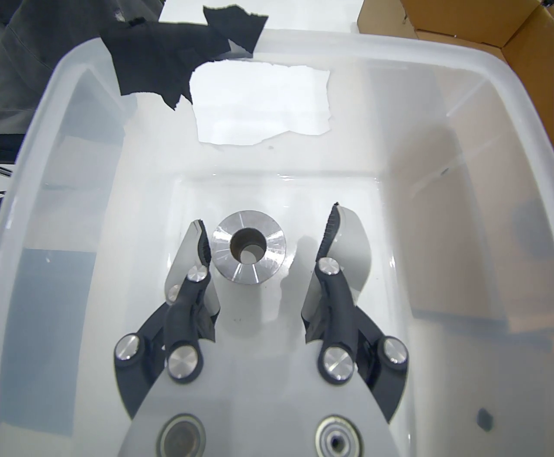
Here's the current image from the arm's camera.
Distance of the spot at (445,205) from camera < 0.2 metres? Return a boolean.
True

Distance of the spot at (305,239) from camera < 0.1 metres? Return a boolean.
False

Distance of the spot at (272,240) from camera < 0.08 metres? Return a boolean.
False

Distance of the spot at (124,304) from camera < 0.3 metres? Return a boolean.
True

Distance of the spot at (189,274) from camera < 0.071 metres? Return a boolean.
False

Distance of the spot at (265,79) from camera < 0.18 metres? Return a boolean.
True

